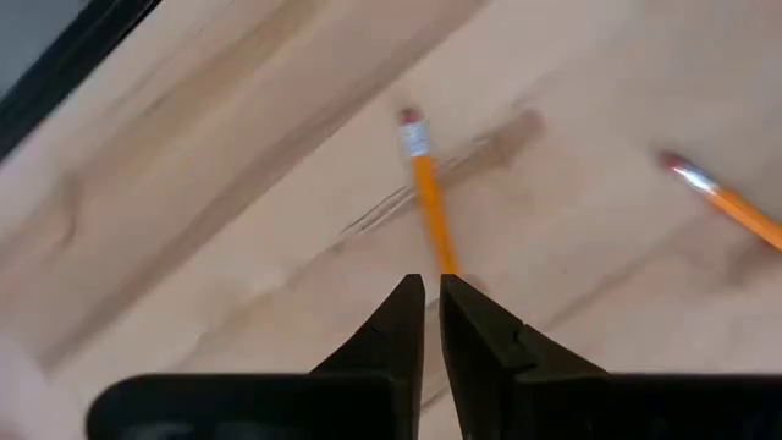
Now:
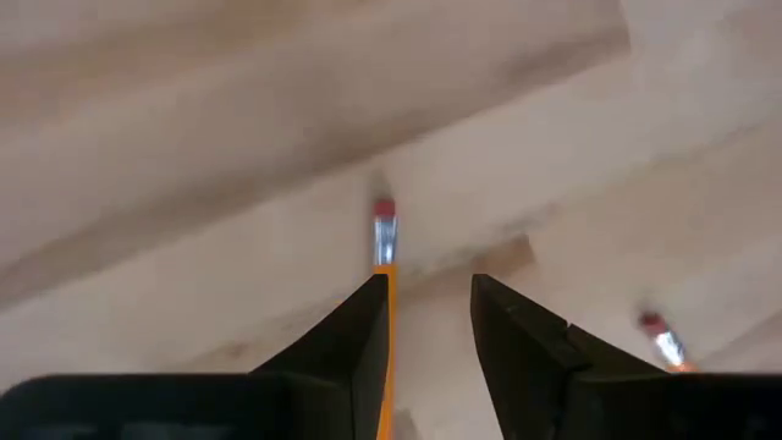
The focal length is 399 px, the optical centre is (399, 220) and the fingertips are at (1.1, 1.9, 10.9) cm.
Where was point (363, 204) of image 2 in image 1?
[393, 119]
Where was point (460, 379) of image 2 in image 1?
[510, 248]
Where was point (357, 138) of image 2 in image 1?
[377, 74]
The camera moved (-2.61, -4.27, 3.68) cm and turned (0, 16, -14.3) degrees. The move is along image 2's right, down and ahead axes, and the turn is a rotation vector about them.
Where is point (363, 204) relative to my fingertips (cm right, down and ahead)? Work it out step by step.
Same point in image 1: (393, 119)
Lens distortion: small
Corrected for the turn = (393, 119) rotated by (0, -16, 14.3) degrees = (306, 103)
Shift in y = 103 − 204 = -101 px
Pixels from centre = 103 − 220 = -117 px
Depth = (focal length × move down − pixels from centre × move ahead) / shift = (399 × (-4.27) − (-117) × 3.68) / (-101) = (-1703.73 − (-430.56)) / (-101) = -1273.17 / (-101) = 12.6 cm
Right of the camera = (x − centre x) × depth / focal length = (363 − 399) × 12.6 / 399 = -1.1 cm
Down from the camera = (y − centre y) × depth / focal length = (204 − 220) × 12.6 / 399 = -0.5 cm
From the fingertips = (right, down, depth) − fingertips = (-1.1, -0.5, 12.6) − (1.1, 1.9, 10.9) = (-2.2, -2.4, 1.7) cm
Would the fingertips close on that exact spot? no
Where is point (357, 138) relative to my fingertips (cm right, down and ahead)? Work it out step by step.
Same point in image 1: (377, 74)
Lens distortion: small
Corrected for the turn = (377, 74) rotated by (0, -16, 14.3) degrees = (301, 53)
Shift in y = 53 − 138 = -85 px
Pixels from centre = 53 − 220 = -167 px
Depth = (focal length × move down − pixels from centre × move ahead) / shift = (399 × (-4.27) − (-167) × 3.68) / (-85) = (-1703.73 − (-614.56)) / (-85) = -1089.17 / (-85) = 12.8 cm
Right of the camera = (x − centre x) × depth / focal length = (357 − 399) × 12.8 / 399 = -1.3 cm
Down from the camera = (y − centre y) × depth / focal length = (138 − 220) × 12.8 / 399 = -2.6 cm
From the fingertips = (right, down, depth) − fingertips = (-1.3, -2.6, 12.8) − (1.1, 1.9, 10.9) = (-2.4, -4.5, 1.9) cm
Would the fingertips close on that exact spot? no
